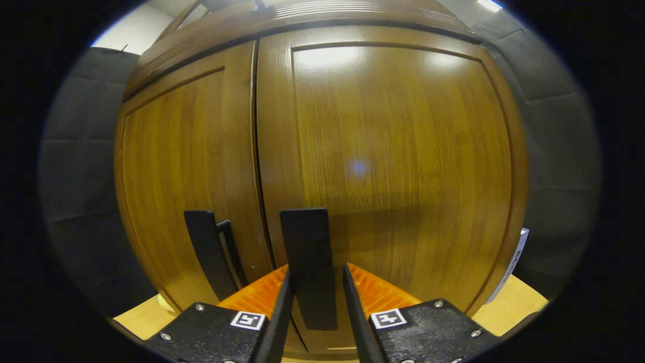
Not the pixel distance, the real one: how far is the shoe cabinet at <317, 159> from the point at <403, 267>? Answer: Approximately 14.0 cm.
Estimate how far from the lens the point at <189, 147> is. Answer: Looks like 15.8 cm.
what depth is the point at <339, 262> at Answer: 15.3 cm from the camera.
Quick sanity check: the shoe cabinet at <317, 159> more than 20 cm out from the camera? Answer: No.
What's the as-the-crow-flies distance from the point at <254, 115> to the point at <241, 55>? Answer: ~8.8 cm
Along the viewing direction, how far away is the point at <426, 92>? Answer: It's roughly 13.7 cm from the lens.
